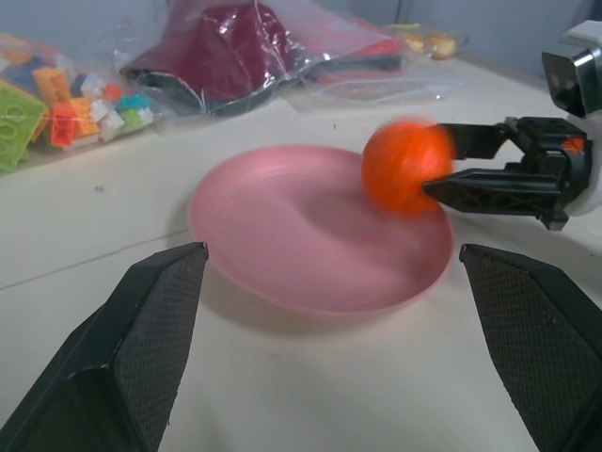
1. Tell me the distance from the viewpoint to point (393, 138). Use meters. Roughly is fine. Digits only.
0.25
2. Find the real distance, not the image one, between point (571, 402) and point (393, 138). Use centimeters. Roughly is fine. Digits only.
21
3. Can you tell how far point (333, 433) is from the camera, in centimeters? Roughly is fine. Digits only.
18
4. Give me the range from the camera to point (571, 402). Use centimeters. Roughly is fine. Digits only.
6
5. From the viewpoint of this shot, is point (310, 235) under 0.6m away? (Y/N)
Y
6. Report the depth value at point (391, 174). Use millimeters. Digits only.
250
